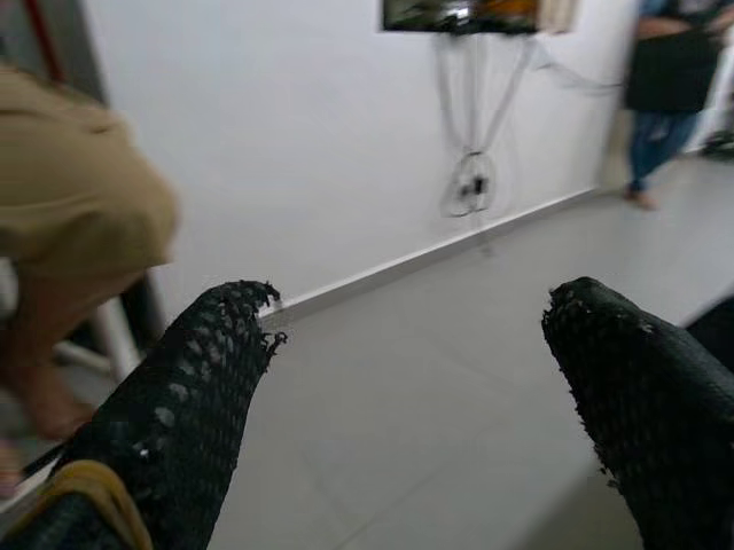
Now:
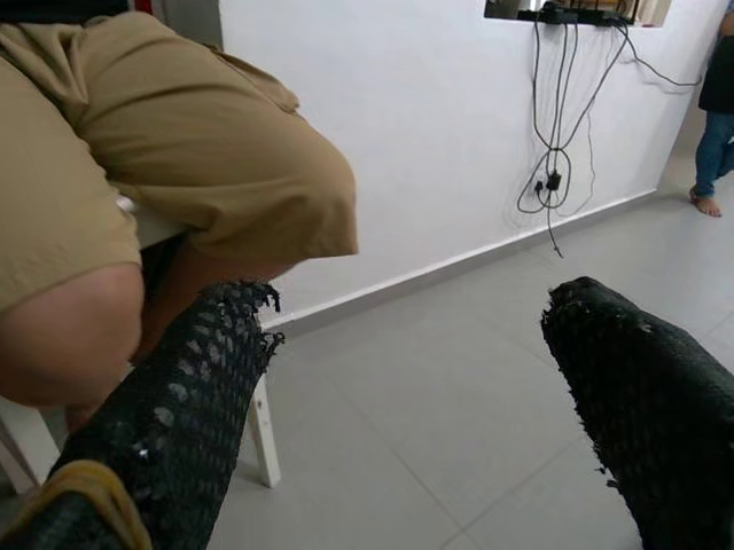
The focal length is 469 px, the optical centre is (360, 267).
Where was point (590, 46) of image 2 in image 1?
[498, 54]
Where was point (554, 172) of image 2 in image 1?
[479, 176]
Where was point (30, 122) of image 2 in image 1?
out of view
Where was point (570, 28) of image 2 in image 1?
[476, 37]
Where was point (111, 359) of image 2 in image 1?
out of view
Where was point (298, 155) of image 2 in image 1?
[95, 173]
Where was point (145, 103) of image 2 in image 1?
out of view
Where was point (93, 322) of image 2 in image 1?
out of view
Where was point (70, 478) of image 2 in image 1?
on the gripper
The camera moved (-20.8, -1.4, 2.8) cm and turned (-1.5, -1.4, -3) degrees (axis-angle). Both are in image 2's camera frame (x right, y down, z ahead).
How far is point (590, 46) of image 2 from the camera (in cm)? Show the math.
Same point in image 1: (498, 54)
Lens distortion: small
With the camera's turn undone = (498, 54) rotated by (1.5, 1.4, 3) degrees = (524, 45)
Shift in x = 524 - 590 = -66 px
Pixels from centre = 524 - 360 = 164 px
Depth = (focal length · move right - pixels from centre · move ahead) / shift = (469 · (-20.8) - 164 · 2.8) / (-66) = (-9755.2 - 459.2) / (-66) = -10214.4 / (-66) = 154.8 cm
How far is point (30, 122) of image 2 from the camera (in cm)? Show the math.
Same point in image 1: out of view, so can't triangulate
Depth ≈ 39.6 cm
